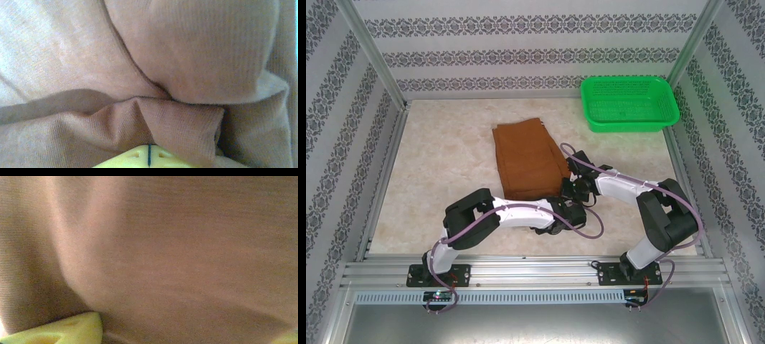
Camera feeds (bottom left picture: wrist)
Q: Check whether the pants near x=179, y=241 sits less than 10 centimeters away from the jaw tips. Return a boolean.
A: true
